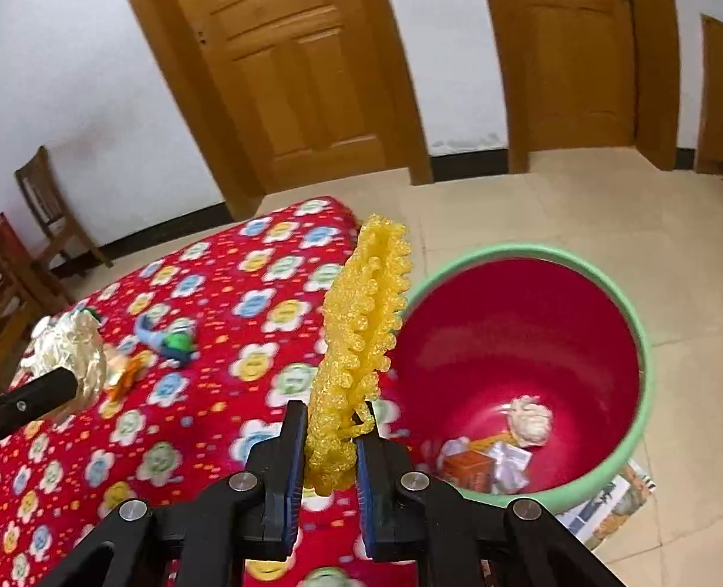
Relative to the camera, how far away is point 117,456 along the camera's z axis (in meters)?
0.227

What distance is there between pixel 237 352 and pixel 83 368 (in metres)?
0.146

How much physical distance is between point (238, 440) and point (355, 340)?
0.573 ft

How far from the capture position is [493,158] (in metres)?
1.432

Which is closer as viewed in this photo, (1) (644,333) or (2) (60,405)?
(2) (60,405)

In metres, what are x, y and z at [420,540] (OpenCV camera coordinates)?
(0.013, 0.050, 0.061)

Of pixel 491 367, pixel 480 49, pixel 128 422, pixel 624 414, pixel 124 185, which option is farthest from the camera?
pixel 124 185

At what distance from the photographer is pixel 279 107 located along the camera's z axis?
1.524 m

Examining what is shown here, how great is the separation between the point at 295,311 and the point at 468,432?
30.2 centimetres

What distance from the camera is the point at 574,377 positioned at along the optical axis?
366 millimetres

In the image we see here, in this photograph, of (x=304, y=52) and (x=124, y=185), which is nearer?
(x=304, y=52)

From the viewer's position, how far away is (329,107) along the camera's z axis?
4.975 feet

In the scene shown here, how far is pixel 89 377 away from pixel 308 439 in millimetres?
137

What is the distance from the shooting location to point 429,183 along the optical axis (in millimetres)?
1544

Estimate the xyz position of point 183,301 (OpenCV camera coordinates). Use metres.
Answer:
(-0.194, 0.007, 0.364)

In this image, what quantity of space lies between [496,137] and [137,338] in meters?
1.501

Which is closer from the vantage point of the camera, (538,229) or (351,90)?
(538,229)

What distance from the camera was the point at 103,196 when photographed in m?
1.613

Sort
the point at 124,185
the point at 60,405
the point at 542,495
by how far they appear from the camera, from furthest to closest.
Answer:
the point at 124,185, the point at 542,495, the point at 60,405

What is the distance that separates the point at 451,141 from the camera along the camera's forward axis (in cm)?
140.7

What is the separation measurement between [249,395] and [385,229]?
0.195m

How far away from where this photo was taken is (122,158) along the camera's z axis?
4.814 feet

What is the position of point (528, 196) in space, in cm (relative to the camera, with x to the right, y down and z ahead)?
(67.8, -39.9, 132.8)
